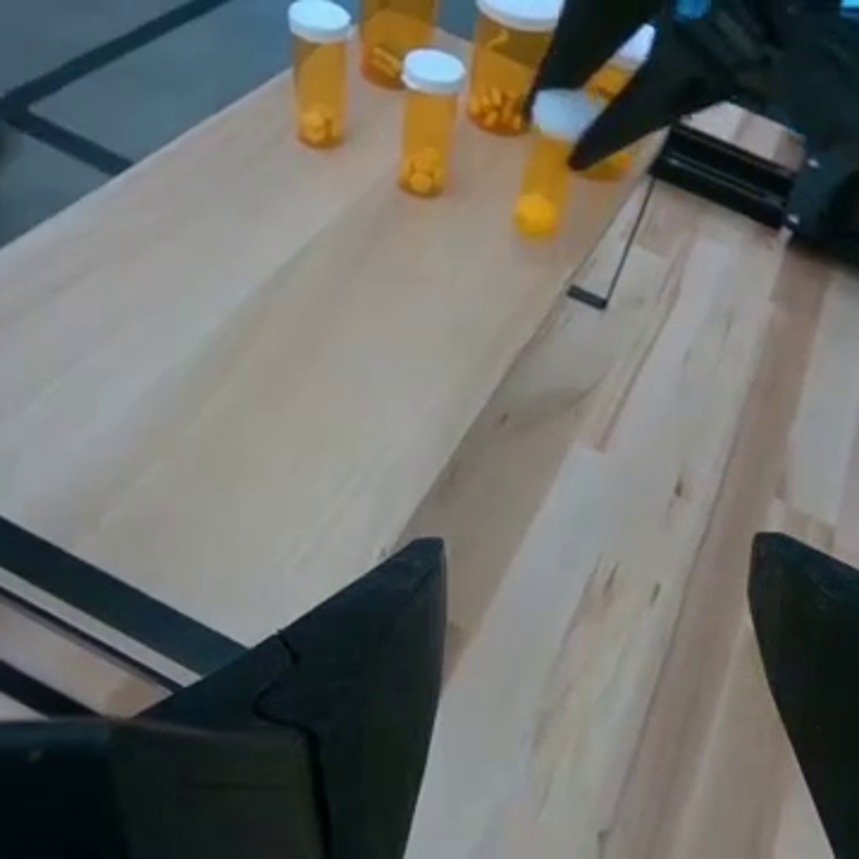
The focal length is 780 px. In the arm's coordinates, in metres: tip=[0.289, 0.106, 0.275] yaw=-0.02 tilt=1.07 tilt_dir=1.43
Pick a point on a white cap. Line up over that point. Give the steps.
White cap: pixel (433, 70)
Going straight down, the gripper lands: below the image
Gap right in the image ≈ -0.039 m
Gap up in the image ≈ 0.277 m
Image right, in the arm's axes = (cos(yaw), sin(yaw)) = (cos(-0.02), sin(-0.02)) = (1.000, -0.020)
Image up, in the arm's axes = (-sin(yaw), cos(yaw)) = (0.020, 1.000)
Move = gap right · image right + gap up · image up = -0.039 · (1.000, -0.020) + 0.277 · (0.020, 1.000) = (-0.033, 0.278) m
Target = tip + move = (0.289, 0.106) + (-0.033, 0.278) = (0.256, 0.384) m
Length of the move = √((-0.033)² + 0.278²) = 0.280 m
Lined up to begin with (within 0.02 m)? 0.280 ≥ 0.02, so no
